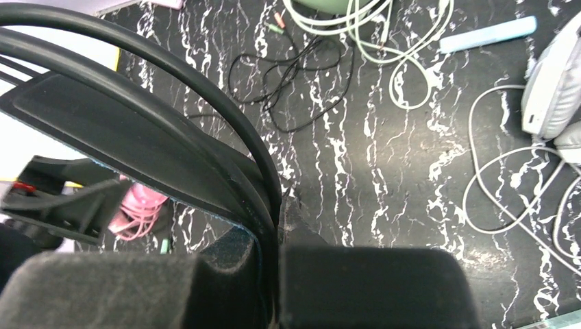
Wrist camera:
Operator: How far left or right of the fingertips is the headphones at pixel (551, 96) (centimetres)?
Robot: right: 31.4
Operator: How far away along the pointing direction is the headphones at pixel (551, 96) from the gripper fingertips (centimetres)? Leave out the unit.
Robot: 19.7
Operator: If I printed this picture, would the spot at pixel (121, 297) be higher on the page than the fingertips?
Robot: no
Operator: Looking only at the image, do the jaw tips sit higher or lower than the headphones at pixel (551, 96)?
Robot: lower
